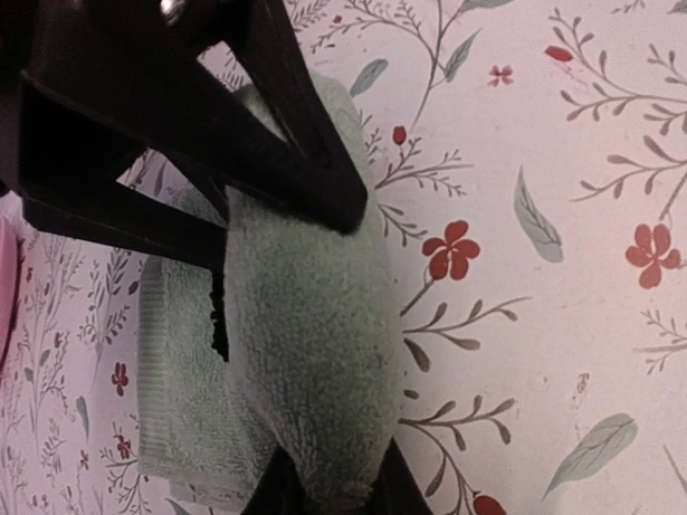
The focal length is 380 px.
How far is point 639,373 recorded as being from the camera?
0.08m

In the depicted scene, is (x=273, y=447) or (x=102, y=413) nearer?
(x=273, y=447)

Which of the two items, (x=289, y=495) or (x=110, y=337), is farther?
(x=110, y=337)

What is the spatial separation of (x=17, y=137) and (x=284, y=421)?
8.4 centimetres

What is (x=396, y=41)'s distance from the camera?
146 millimetres

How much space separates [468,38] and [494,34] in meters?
0.01

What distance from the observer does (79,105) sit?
0.05 metres

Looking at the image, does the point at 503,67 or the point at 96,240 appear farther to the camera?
the point at 503,67

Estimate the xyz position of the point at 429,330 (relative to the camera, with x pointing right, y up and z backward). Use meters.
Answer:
(0.025, -0.021, -0.109)

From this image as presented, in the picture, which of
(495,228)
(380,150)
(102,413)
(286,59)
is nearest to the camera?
(286,59)

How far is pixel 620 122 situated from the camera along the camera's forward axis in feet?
0.32

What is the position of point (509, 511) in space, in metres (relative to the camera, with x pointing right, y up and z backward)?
(0.047, -0.071, -0.084)

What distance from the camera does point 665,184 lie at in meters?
0.09

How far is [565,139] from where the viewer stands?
10.5cm

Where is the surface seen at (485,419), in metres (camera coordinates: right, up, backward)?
(0.040, -0.045, -0.095)

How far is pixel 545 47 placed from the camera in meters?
0.12

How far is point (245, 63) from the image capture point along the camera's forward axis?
89 millimetres

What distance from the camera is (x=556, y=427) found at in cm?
8.6

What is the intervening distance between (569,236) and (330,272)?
71 millimetres

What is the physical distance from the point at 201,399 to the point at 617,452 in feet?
0.46

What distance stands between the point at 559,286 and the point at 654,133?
63mm

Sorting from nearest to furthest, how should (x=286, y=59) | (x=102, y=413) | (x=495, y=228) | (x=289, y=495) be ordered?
(x=289, y=495), (x=286, y=59), (x=495, y=228), (x=102, y=413)

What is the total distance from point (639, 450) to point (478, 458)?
0.05 metres
